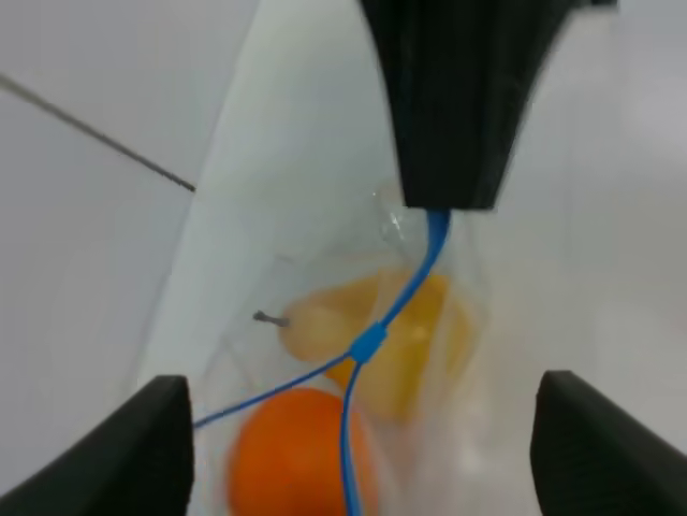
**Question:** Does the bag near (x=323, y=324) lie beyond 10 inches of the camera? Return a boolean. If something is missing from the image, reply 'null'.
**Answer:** true

